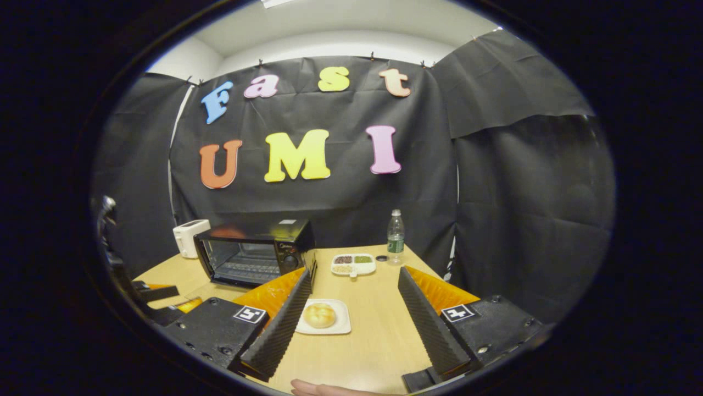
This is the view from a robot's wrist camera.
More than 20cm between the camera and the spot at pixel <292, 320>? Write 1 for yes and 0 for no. 0
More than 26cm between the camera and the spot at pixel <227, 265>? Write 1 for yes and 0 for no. 1
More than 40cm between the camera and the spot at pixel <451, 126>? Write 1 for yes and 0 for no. 1
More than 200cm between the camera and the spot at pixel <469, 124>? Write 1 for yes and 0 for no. 0
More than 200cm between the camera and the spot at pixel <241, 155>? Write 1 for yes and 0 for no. 0
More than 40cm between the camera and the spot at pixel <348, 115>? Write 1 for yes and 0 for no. 1
